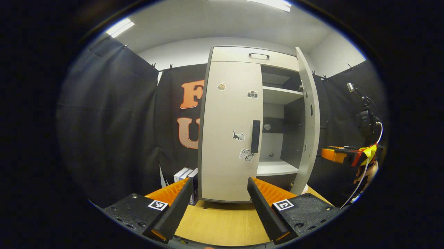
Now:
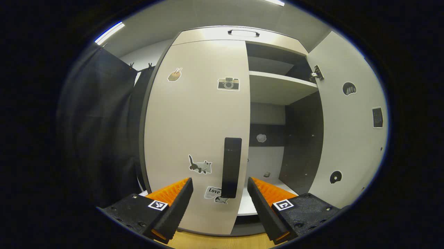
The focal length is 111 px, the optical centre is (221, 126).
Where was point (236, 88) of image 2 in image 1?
[256, 97]
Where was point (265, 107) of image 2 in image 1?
[271, 106]
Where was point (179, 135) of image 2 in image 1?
[227, 120]
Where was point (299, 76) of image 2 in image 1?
[293, 86]
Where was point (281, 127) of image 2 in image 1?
[281, 119]
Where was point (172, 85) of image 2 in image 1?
[220, 93]
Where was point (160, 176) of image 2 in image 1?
[212, 146]
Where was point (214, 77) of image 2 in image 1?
[244, 90]
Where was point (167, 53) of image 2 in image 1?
[210, 68]
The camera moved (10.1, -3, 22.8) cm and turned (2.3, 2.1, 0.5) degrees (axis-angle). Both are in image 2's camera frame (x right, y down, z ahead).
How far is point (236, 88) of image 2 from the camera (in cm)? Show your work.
Same point in image 1: (256, 97)
Lens distortion: too large to triangulate
Estimated depth ~ 23.1 cm
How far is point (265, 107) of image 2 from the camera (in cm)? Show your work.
Same point in image 1: (271, 106)
Lens distortion: too large to triangulate
Estimated depth ~ 52.4 cm
